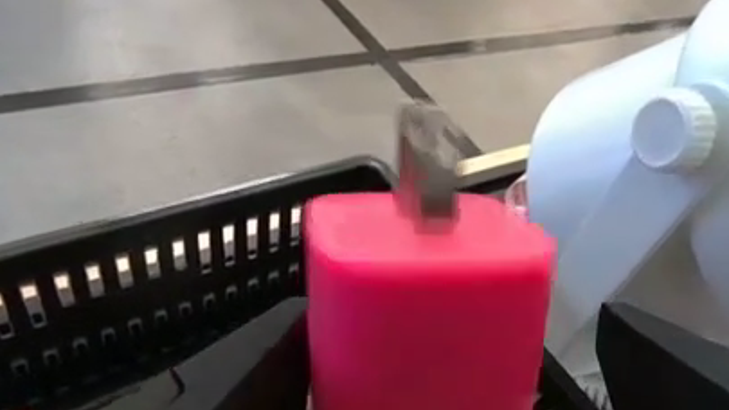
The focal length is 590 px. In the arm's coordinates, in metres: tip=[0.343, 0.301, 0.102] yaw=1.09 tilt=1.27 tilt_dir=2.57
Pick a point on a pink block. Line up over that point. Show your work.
Pink block: at (427, 358)
Spot straight below the gripper: (457, 336)
Offset right in the picture ≈ -0.010 m
Offset up in the picture ≈ -0.019 m
Picture right, in the arm's axes = (cos(yaw), sin(yaw)) = (cos(1.09), sin(1.09)) = (0.462, 0.887)
Picture up, in the arm's axes = (-sin(yaw), cos(yaw)) = (-0.887, 0.462)
Move = offset right × picture right + offset up × picture up = -0.010 × (0.462, 0.887) + (-0.019) × (-0.887, 0.462) = (0.012, -0.018) m
Goal = tip + move = (0.343, 0.301) + (0.012, -0.018) = (0.355, 0.283) m
Length of the move = √(0.012² + (-0.018)²) = 0.022 m
Already lined up (within 0.02 m)? 0.022 ≥ 0.02, so no
